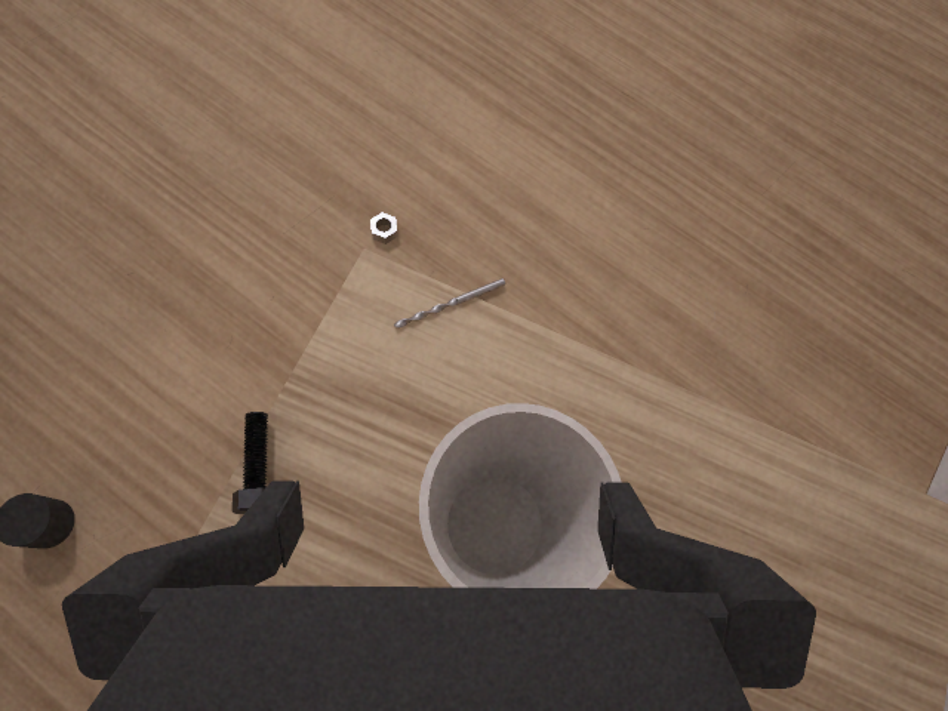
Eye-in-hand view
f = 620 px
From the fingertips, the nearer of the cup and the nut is the cup.
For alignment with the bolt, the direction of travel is left.
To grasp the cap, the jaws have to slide left.
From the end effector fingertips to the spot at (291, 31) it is 0.32 metres.
